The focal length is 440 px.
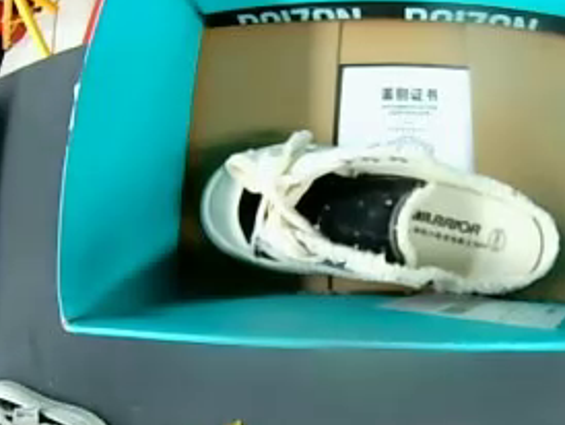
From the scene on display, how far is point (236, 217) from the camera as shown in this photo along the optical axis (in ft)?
1.021

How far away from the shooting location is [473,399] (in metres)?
0.300

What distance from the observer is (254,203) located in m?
0.304

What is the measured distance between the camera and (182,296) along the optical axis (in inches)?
14.80

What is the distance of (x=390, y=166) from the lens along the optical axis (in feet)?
0.863

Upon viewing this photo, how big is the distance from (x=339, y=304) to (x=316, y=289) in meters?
0.061

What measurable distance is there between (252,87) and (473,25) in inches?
8.04

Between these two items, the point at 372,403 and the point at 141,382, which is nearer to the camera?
the point at 372,403

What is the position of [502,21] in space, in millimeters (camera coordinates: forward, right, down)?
(321, 176, -175)

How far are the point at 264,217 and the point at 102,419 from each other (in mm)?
300

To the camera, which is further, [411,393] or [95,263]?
[411,393]

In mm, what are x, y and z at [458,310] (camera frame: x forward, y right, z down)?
(237, 104, 58)

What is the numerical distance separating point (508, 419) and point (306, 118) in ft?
1.009

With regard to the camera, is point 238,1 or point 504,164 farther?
point 238,1

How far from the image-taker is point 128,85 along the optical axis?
12.05 inches

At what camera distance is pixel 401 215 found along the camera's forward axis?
0.823ft

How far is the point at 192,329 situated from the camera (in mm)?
220
